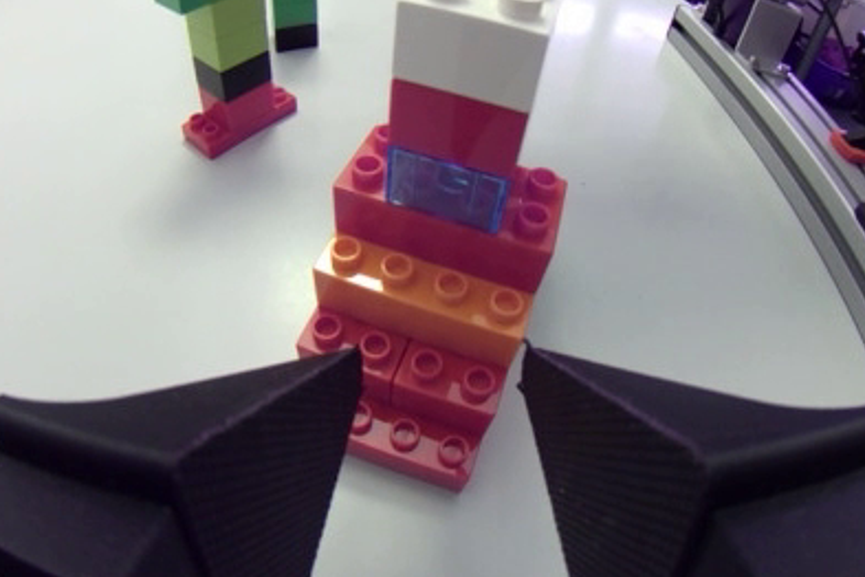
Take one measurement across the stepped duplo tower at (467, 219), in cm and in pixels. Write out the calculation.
Physical size ≈ 6.3 cm
Endpoints: (339, 175), (553, 249)
Size in pixels = √((553 - 339)² + (249 - 175)²) = 226 px
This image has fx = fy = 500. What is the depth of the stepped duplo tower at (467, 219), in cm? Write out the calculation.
Depth = focal length · physical size / size in pixels = 500 · 6.3 / 226 = 13.9 cm
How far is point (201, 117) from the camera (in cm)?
25.2
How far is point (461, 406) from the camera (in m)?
0.14
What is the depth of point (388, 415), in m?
0.15
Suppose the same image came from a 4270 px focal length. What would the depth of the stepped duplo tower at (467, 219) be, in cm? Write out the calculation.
Depth = focal length · physical size / size in pixels = 4270 · 6.3 / 226 = 119.0 cm
